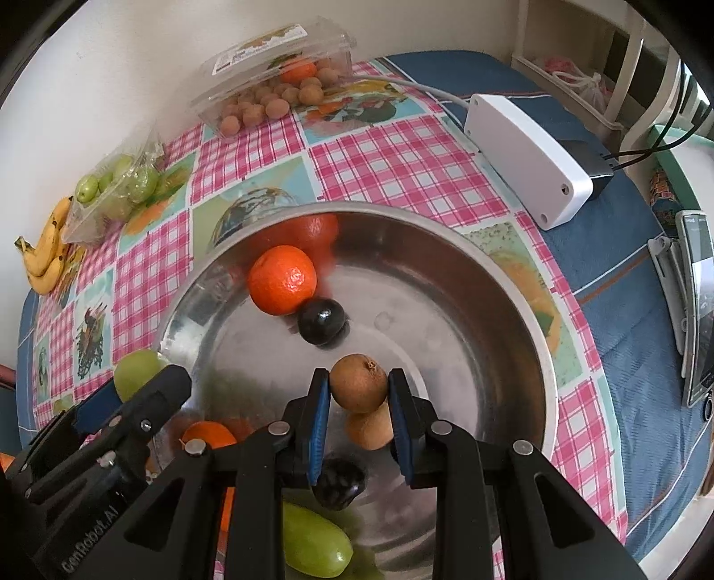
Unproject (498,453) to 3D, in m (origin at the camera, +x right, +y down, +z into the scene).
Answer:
(0.045, 0.047, 0.069)

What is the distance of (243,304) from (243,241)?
0.043 m

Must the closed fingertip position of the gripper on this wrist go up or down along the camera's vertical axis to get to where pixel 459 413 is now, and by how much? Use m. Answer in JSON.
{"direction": "down", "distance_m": 0.022}

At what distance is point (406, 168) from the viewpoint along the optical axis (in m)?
0.189

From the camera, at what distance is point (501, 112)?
14.1cm

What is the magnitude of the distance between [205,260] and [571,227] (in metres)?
0.263

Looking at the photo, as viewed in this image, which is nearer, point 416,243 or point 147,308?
point 416,243

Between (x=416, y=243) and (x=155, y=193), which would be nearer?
(x=416, y=243)

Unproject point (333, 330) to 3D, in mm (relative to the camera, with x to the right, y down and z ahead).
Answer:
(-12, 13, 146)

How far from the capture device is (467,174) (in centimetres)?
18.1

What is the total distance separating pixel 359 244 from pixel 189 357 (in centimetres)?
13.5

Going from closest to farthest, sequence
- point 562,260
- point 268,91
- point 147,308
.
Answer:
point 562,260, point 147,308, point 268,91

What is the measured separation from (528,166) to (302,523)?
0.851 feet

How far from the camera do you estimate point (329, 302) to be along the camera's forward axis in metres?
0.145

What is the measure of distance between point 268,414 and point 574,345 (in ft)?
0.649

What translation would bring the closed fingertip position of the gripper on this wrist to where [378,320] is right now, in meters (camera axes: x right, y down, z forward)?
(0.012, -0.029, 0.029)

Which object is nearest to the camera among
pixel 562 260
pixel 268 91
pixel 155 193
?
pixel 562 260

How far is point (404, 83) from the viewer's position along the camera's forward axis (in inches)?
8.47

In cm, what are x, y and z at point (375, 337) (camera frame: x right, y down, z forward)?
(1.2, 1.8, 15.7)

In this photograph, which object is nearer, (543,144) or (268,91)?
(543,144)

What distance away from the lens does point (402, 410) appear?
91 millimetres

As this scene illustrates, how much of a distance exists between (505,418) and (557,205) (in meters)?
0.138

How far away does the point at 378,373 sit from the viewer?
4.50 inches

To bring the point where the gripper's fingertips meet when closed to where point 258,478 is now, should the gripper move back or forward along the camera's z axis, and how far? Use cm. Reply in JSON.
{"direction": "back", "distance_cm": 7.2}

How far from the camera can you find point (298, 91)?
0.231 metres

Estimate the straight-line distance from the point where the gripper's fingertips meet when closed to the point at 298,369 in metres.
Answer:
0.046

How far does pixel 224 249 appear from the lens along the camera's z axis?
6.03 inches
